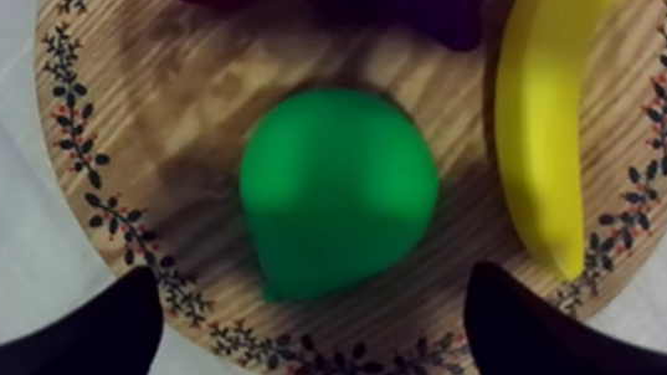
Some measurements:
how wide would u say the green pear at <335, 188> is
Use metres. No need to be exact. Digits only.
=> 0.06
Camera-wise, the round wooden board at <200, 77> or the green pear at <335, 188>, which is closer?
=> green pear
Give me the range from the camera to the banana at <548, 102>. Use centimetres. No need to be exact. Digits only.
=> 15
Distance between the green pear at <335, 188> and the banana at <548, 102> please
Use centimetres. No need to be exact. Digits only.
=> 8
